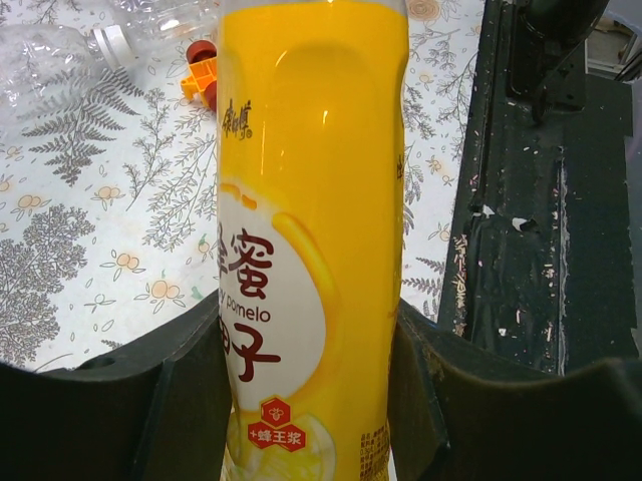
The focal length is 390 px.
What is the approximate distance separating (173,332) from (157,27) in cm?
37.1

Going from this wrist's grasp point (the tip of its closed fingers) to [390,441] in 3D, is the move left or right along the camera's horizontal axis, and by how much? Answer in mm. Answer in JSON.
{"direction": "right", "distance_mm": 24}

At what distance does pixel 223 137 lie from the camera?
0.083m

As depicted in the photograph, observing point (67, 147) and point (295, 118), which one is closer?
point (295, 118)

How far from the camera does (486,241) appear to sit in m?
0.310

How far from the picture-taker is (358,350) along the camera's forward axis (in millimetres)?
88

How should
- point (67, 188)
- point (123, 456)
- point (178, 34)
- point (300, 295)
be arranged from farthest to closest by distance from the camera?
1. point (178, 34)
2. point (67, 188)
3. point (300, 295)
4. point (123, 456)

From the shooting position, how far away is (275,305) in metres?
0.083

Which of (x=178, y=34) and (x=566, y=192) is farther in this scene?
(x=178, y=34)

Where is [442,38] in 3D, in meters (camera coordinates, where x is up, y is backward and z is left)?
(0.204, -0.387, -0.129)

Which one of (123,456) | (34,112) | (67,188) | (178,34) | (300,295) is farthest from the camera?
(178,34)

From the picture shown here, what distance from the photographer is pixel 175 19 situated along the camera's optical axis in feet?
1.216

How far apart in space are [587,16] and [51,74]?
0.488 metres

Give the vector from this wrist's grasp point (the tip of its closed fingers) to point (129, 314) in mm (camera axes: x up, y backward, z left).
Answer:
(-31, -123, 126)

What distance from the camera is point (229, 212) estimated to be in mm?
84

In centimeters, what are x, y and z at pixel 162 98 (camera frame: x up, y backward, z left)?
(12.8, -34.4, 13.3)

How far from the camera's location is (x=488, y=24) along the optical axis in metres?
0.399

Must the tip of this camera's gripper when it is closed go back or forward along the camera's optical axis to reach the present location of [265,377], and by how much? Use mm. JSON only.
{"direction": "back", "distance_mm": 60}

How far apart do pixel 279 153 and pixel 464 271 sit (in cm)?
26.3

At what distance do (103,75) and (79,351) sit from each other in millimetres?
242

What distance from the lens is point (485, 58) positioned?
0.381 meters

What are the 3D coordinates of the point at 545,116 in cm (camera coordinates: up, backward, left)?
(11.7, -35.7, -21.3)

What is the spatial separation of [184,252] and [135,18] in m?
0.248

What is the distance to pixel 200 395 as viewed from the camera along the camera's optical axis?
3.59 inches

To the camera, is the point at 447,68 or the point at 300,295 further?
the point at 447,68

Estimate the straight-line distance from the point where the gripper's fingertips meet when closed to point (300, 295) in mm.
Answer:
68
